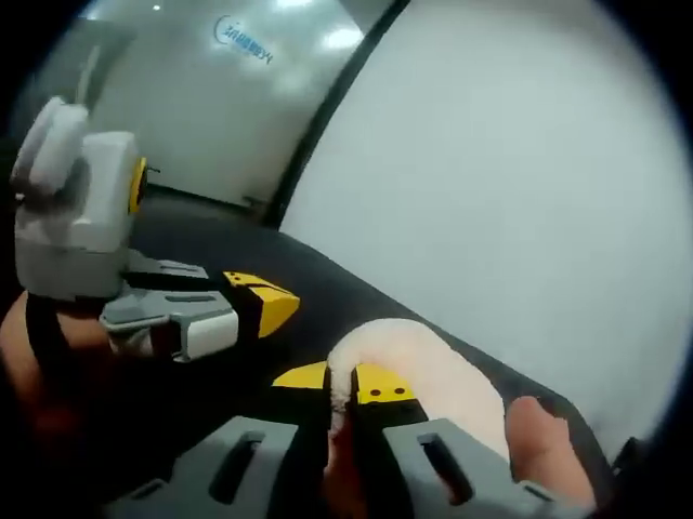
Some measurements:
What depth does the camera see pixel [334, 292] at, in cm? approx. 46.8 cm
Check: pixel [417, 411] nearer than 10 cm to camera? yes
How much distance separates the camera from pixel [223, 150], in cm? approx. 59.9 cm
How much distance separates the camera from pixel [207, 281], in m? approx. 0.124 m
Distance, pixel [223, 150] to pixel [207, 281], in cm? approx. 67.2 cm
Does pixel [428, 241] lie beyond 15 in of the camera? yes
